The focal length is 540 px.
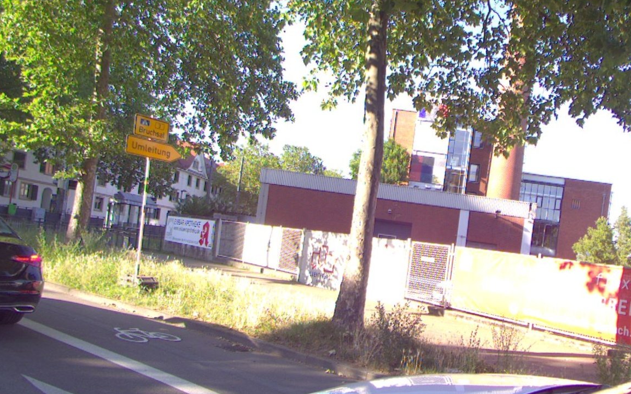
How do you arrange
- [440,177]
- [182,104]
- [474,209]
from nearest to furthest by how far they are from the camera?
[182,104]
[474,209]
[440,177]

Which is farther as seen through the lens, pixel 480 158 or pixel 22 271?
pixel 480 158

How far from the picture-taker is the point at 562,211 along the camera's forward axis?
59058mm

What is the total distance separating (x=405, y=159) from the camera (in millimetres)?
53188

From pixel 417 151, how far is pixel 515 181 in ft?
34.0

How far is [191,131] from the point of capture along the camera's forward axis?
2247 centimetres

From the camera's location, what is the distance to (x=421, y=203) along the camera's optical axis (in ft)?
95.4

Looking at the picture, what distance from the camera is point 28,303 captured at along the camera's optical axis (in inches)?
259

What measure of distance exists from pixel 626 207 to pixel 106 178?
54.9 meters

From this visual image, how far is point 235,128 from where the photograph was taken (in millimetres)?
20506

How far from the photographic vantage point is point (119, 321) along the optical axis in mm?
8634

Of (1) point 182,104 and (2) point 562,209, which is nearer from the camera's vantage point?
(1) point 182,104

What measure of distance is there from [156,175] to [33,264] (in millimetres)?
52618

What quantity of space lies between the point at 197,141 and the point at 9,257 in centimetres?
1484

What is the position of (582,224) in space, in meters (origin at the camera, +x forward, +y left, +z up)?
(58.46, -30.69, -2.82)

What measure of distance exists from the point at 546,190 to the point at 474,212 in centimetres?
4005

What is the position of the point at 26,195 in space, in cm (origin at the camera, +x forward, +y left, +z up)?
(6215, 2995, -11)

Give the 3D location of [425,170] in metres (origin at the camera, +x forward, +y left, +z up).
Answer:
(53.91, -11.12, 2.58)

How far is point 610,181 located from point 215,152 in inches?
2141

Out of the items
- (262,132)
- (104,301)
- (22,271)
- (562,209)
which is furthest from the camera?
(562,209)

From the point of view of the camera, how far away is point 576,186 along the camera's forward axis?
59.1 meters

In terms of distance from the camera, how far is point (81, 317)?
8.45m

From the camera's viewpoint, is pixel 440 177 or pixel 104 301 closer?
pixel 104 301
